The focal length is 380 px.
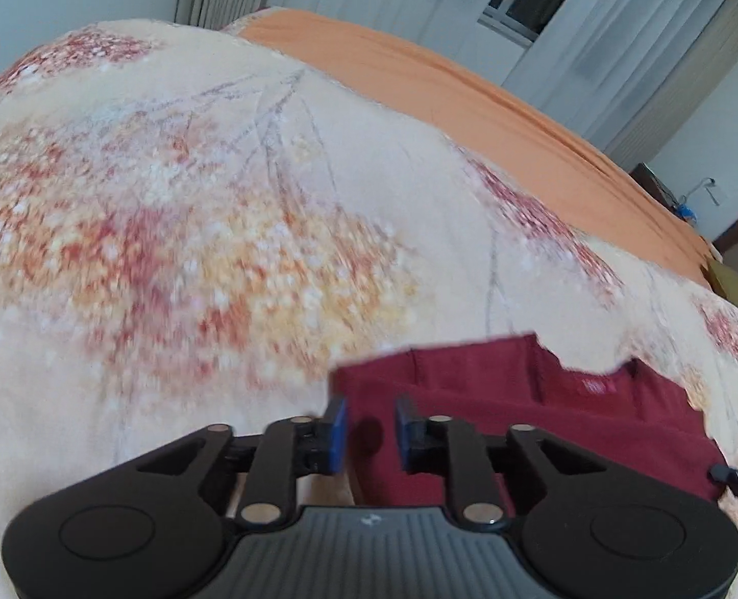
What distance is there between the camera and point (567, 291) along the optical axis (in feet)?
0.981

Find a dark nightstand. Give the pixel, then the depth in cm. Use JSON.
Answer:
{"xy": [666, 196], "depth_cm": 157.8}

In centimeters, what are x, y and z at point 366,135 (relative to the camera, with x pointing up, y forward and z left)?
(12.4, 26.9, 0.2)

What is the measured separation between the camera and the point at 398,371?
20.3 centimetres

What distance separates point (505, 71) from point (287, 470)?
7.821ft

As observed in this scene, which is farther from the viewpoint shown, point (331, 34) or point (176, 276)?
point (331, 34)

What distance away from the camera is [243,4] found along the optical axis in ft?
4.980

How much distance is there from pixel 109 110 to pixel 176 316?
149 millimetres

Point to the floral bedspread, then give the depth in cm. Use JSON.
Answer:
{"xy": [215, 213], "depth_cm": 19.1}

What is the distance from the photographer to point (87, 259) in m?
0.150

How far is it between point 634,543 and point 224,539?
70mm

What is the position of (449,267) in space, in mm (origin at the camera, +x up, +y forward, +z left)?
(22, 261, -56)

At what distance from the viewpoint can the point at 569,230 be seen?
33.9cm

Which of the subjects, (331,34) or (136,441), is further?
(331,34)

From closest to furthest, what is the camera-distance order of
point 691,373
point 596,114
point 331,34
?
1. point 691,373
2. point 331,34
3. point 596,114

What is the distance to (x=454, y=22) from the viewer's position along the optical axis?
1.607 metres

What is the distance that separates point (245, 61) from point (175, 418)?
0.892ft

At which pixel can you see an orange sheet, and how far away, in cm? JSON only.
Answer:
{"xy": [496, 107], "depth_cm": 85.0}

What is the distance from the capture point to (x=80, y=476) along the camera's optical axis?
0.117m

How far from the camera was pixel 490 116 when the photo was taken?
0.794 m
